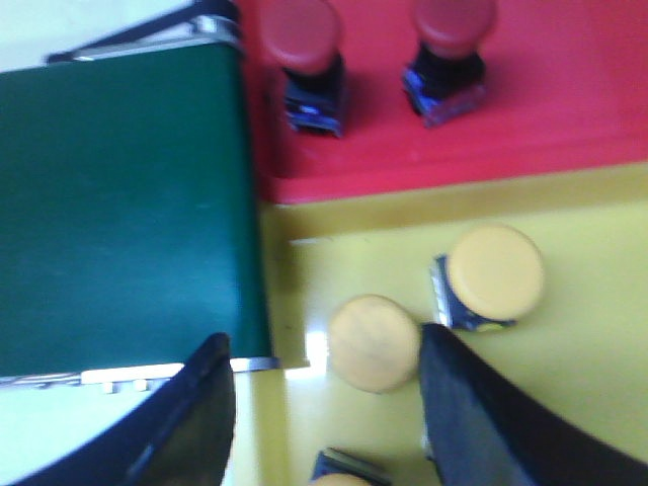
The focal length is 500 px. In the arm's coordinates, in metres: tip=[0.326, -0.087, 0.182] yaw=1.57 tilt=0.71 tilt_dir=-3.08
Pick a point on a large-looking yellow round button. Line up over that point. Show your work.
Large-looking yellow round button: pixel (496, 273)
Where the gripper would land: (344, 386)
Error right in the image ≈ 0.062 m
Error up in the image ≈ 0.042 m
Image right, in the arm's axes = (cos(yaw), sin(yaw)) = (cos(1.57), sin(1.57)) = (0.001, 1.000)
Image up, in the arm's axes = (-sin(yaw), cos(yaw)) = (-1.000, 0.001)
Move = error right × image right + error up × image up = 0.062 × (0.001, 1.000) + 0.042 × (-1.000, 0.001) = (-0.042, 0.062) m
Goal = tip + move = (0.326, -0.087) + (-0.042, 0.062) = (0.284, -0.025) m
Length of the move = √((-0.042)² + 0.062²) = 0.075 m
Already lined up (within 0.02 m)? 0.075 ≥ 0.02, so no
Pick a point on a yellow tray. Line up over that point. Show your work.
Yellow tray: pixel (577, 354)
Where the gripper would land: (344, 386)
Error right in the image ≈ 0.120 m
Error up in the image ≈ 0.018 m
Image right, in the arm's axes = (cos(yaw), sin(yaw)) = (cos(1.57), sin(1.57)) = (0.001, 1.000)
Image up, in the arm's axes = (-sin(yaw), cos(yaw)) = (-1.000, 0.001)
Move = error right × image right + error up × image up = 0.120 × (0.001, 1.000) + 0.018 × (-1.000, 0.001) = (-0.018, 0.120) m
Goal = tip + move = (0.326, -0.087) + (-0.018, 0.120) = (0.308, 0.033) m
Length of the move = √((-0.018)² + 0.120²) = 0.121 m
Already lined up (within 0.02 m)? 0.121 ≥ 0.02, so no
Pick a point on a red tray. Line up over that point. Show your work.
Red tray: pixel (565, 106)
Where the gripper would land: (344, 386)
Error right in the image ≈ 0.132 m
Error up in the image ≈ 0.158 m
Image right, in the arm's axes = (cos(yaw), sin(yaw)) = (cos(1.57), sin(1.57)) = (0.001, 1.000)
Image up, in the arm's axes = (-sin(yaw), cos(yaw)) = (-1.000, 0.001)
Move = error right × image right + error up × image up = 0.132 × (0.001, 1.000) + 0.158 × (-1.000, 0.001) = (-0.158, 0.132) m
Goal = tip + move = (0.326, -0.087) + (-0.158, 0.132) = (0.168, 0.045) m
Length of the move = √((-0.158)² + 0.132²) = 0.206 m
Already lined up (within 0.02 m)? 0.206 ≥ 0.02, so no
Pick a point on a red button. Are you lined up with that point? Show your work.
Red button: pixel (300, 29)
Where the gripper would land: (344, 386)
Error right in the image ≈ -0.015 m
Error up in the image ≈ 0.158 m
Image right, in the arm's axes = (cos(yaw), sin(yaw)) = (cos(1.57), sin(1.57)) = (0.001, 1.000)
Image up, in the arm's axes = (-sin(yaw), cos(yaw)) = (-1.000, 0.001)
Move = error right × image right + error up × image up = -0.015 × (0.001, 1.000) + 0.158 × (-1.000, 0.001) = (-0.158, -0.015) m
Goal = tip + move = (0.326, -0.087) + (-0.158, -0.015) = (0.168, -0.102) m
Length of the move = √((-0.158)² + (-0.015)²) = 0.159 m
Lined up (within 0.02 m)? 0.159 ≥ 0.02, so no
